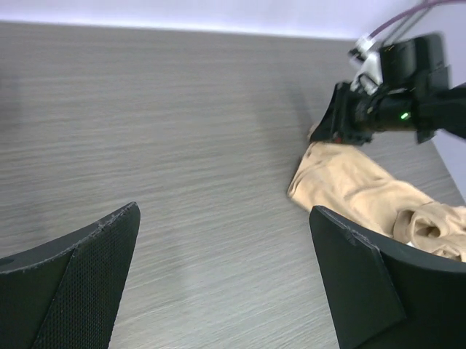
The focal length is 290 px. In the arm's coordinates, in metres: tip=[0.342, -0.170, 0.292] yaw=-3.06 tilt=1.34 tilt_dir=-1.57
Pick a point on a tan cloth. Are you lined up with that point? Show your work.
Tan cloth: pixel (337, 178)
Spot straight below the gripper: (165, 273)
Offset right in the image ≈ 0.303 m
Offset up in the image ≈ 0.182 m
Image right, in the arm's axes = (cos(yaw), sin(yaw)) = (cos(-3.06), sin(-3.06)) = (-0.997, -0.082)
Image up, in the arm's axes = (-sin(yaw), cos(yaw)) = (0.082, -0.997)
Move = offset right × image right + offset up × image up = 0.303 × (-0.997, -0.082) + 0.182 × (0.082, -0.997) = (-0.287, -0.206) m
Target = tip + move = (0.342, -0.170) + (-0.287, -0.206) = (0.055, -0.376) m
Distance to move = √((-0.287)² + (-0.206)²) = 0.353 m
Lined up (within 0.02 m)? 0.353 ≥ 0.02, so no
